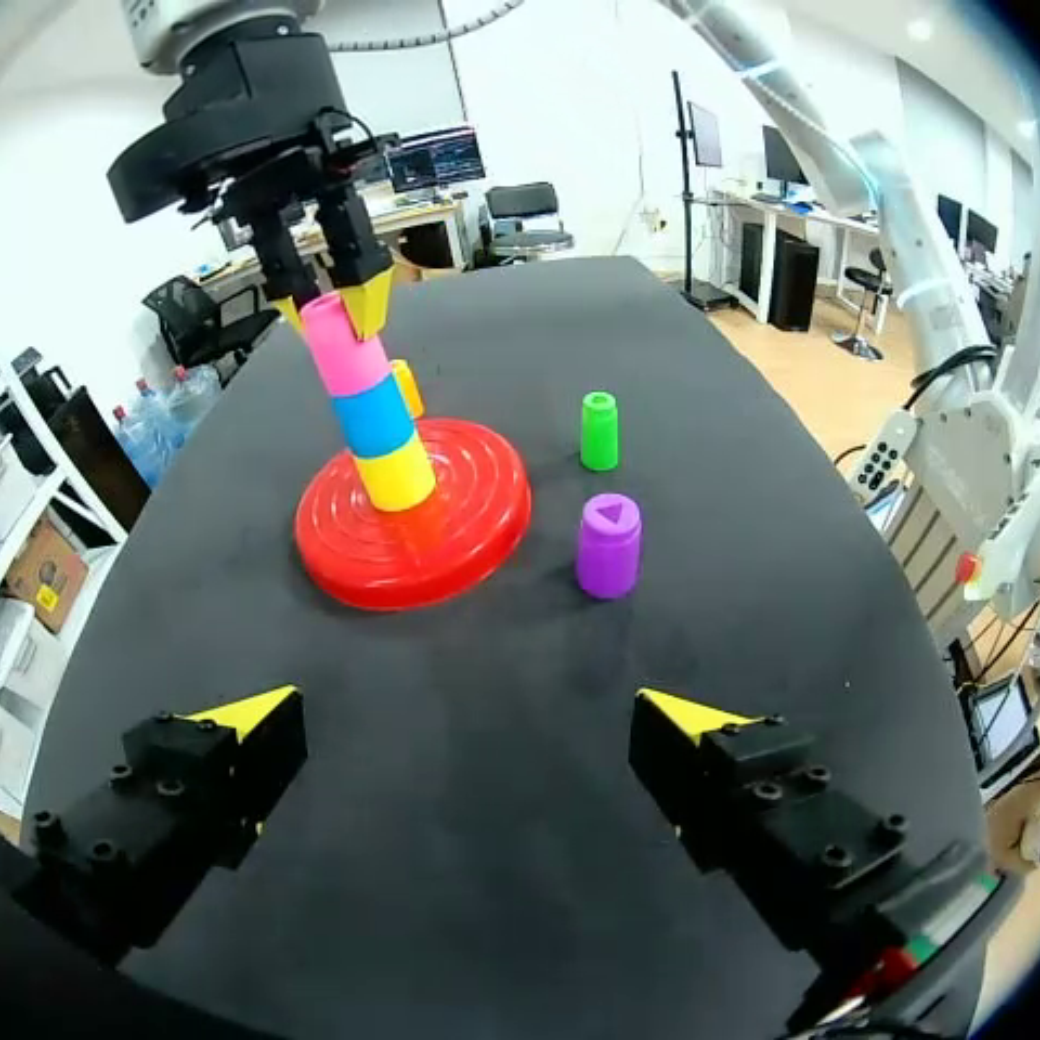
(1) What's the grasp width for the purple cylinder near column 609, row 529?
A) 32 millimetres
B) 50 millimetres
Solution: A
